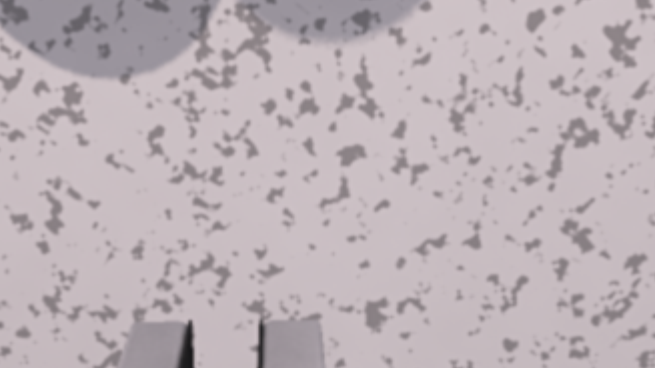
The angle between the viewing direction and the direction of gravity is 22°.
